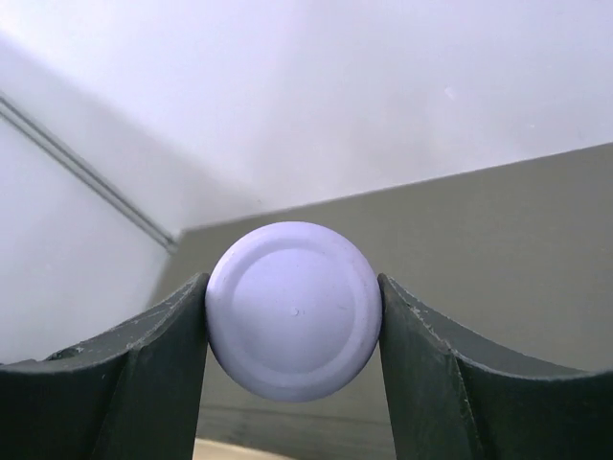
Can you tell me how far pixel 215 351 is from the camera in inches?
4.80

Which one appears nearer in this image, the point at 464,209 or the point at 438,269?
the point at 438,269

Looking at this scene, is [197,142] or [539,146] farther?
[197,142]

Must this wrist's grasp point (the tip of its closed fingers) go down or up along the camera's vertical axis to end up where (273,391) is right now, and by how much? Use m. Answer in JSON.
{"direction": "down", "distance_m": 0.030}

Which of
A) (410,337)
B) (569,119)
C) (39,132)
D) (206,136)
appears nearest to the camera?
(410,337)

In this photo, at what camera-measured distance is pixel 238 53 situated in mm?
572

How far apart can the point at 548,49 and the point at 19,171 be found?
0.92m

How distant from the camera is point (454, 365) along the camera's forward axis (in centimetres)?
7.1

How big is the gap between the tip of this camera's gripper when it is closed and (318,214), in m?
0.65

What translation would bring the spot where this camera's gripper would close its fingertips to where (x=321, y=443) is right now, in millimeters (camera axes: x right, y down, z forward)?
(24, 262, 352)

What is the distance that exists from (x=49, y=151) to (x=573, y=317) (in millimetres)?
967

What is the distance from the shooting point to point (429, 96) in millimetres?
566

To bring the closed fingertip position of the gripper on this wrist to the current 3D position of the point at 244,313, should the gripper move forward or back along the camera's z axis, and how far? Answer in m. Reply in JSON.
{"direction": "back", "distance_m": 0.028}

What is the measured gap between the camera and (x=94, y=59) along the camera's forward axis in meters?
0.63

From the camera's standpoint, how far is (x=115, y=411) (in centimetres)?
6.5

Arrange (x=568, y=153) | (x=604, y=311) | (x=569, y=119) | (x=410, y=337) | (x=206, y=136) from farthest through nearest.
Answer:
(x=206, y=136) → (x=568, y=153) → (x=569, y=119) → (x=604, y=311) → (x=410, y=337)

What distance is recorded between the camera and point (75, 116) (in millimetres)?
752

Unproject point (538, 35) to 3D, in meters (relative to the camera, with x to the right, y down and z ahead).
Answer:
(0.295, -0.250, 0.470)

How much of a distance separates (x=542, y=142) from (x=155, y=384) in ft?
2.21

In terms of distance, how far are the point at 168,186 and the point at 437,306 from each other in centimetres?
64.8

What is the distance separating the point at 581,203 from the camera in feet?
1.74

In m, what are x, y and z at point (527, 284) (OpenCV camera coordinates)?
(0.296, 0.068, 0.499)

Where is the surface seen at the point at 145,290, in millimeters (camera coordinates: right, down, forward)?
(-405, 145, 938)

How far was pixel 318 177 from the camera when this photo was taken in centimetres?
75.5

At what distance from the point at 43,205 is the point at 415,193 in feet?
2.44

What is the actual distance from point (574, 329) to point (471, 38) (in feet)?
1.27

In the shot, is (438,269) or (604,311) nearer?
(604,311)
